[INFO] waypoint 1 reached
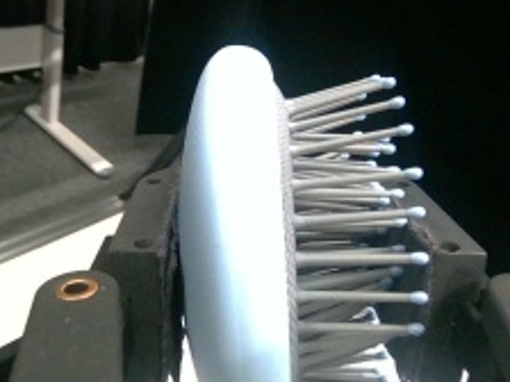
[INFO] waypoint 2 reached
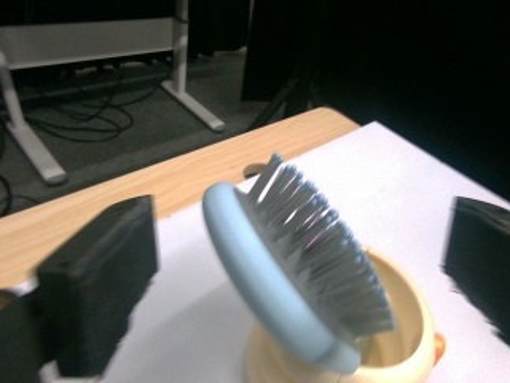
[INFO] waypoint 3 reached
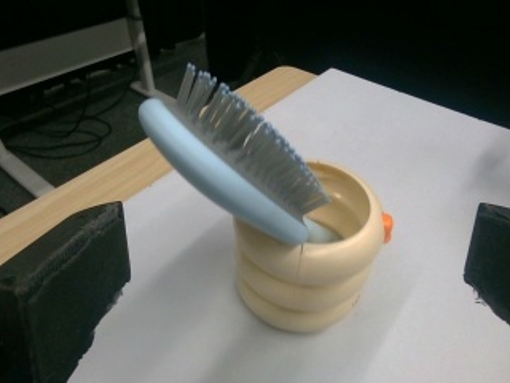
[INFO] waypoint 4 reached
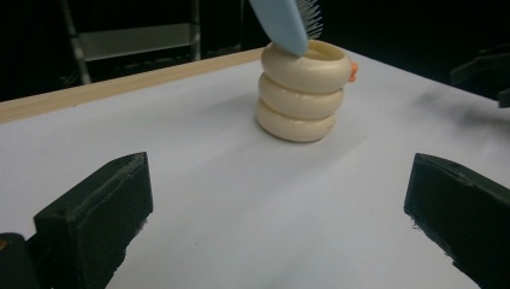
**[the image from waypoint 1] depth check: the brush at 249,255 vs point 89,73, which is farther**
point 89,73

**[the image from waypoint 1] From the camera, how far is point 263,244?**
0.075 metres

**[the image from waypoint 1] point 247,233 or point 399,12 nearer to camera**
point 247,233

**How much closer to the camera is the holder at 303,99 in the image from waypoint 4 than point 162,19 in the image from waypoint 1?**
1.253 metres

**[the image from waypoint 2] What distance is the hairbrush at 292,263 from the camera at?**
0.101 metres

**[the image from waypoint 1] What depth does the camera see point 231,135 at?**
0.081 metres

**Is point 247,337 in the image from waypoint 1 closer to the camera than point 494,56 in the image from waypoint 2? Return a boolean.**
true

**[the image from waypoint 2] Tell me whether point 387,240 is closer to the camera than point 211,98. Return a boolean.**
true

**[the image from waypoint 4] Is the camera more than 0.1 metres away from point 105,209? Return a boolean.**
false

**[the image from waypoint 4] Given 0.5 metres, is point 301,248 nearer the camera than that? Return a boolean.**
true

